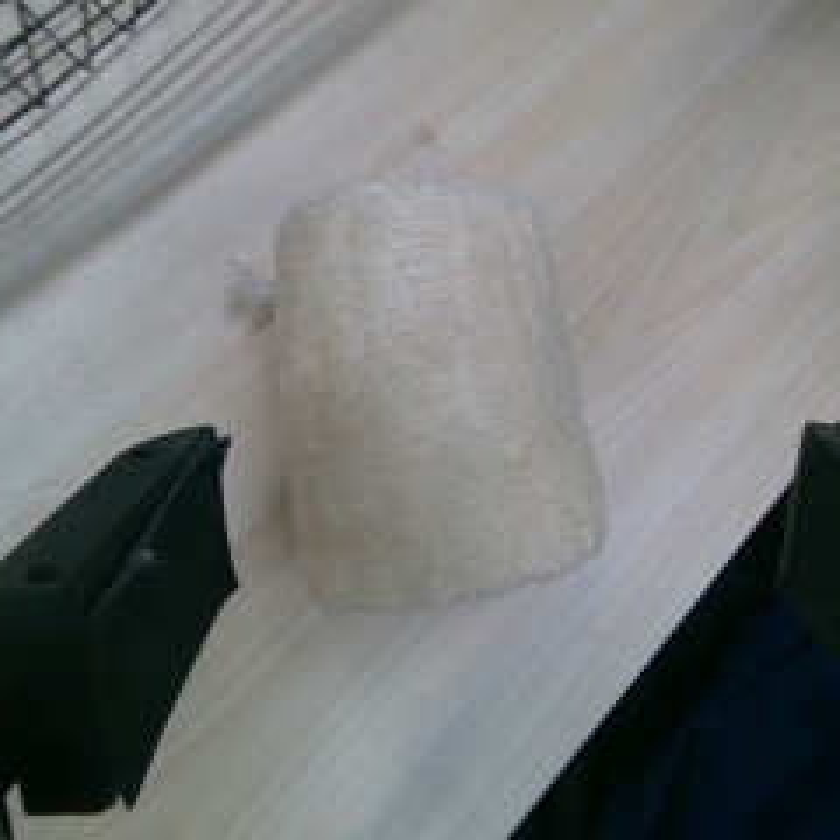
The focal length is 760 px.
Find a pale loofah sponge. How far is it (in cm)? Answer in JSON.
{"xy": [446, 495], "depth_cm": 13.4}
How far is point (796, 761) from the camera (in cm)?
26.9
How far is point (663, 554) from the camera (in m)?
0.22
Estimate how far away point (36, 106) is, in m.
0.17
